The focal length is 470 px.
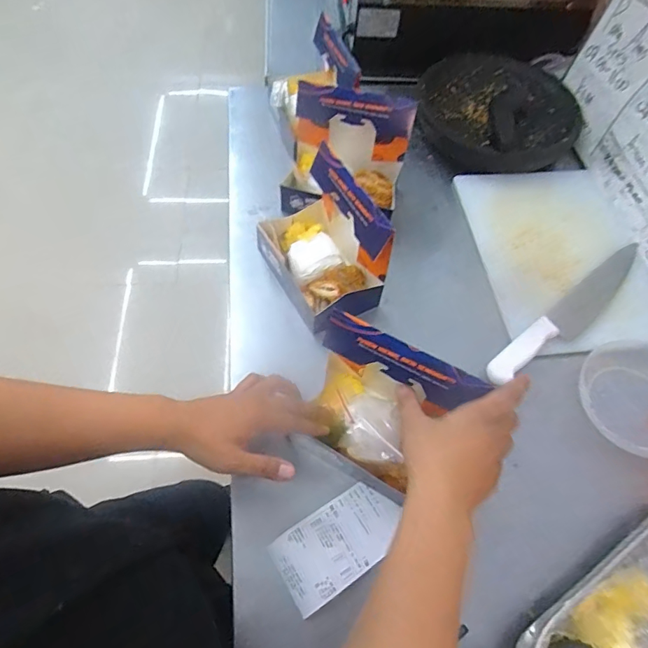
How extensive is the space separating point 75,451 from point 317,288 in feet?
1.124

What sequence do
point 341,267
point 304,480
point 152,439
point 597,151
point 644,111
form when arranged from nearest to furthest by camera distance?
point 152,439, point 304,480, point 341,267, point 644,111, point 597,151

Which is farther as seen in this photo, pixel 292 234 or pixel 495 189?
pixel 495 189

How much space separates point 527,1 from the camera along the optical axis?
3.006 feet

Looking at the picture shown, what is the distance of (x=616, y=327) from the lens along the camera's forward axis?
0.665 metres

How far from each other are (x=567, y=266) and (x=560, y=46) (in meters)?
0.554

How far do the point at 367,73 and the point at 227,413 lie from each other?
2.608ft

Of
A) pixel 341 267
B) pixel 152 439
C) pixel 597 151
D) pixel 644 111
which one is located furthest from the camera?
pixel 597 151

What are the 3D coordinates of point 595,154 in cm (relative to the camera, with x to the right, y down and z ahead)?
(47.9, -29.9, 82.8)

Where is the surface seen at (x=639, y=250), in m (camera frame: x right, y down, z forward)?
(0.499, -0.116, 0.744)

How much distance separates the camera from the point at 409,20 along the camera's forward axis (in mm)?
911

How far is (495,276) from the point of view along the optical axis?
2.297ft

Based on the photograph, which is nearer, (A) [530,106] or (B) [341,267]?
(B) [341,267]

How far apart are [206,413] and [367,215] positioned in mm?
297

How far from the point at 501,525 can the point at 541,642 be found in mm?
258

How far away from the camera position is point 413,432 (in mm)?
433

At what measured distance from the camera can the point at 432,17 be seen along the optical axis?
0.910 metres

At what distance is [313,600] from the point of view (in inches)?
18.78

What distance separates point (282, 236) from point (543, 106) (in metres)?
0.556

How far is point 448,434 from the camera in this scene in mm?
418

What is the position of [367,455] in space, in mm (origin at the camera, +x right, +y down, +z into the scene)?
(48, 146, 522)

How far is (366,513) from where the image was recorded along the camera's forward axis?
53.6 centimetres
